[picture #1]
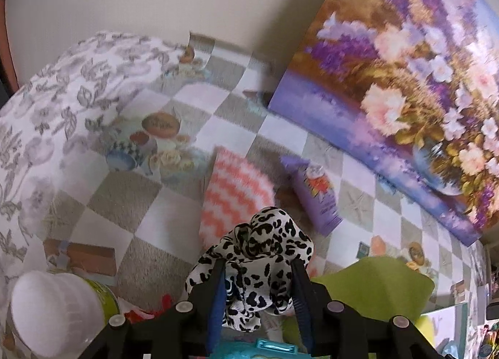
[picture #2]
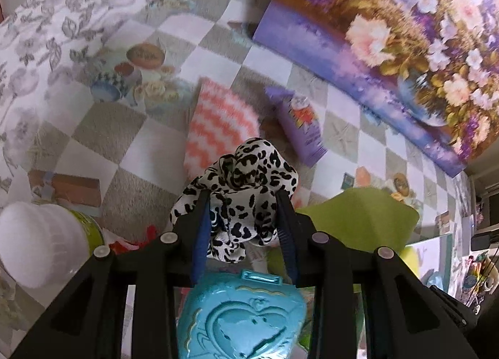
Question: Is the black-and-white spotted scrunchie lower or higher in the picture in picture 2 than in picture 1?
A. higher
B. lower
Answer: A

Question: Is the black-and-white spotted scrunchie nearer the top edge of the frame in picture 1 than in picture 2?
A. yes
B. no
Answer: B

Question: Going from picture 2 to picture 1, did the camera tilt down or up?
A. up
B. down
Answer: A

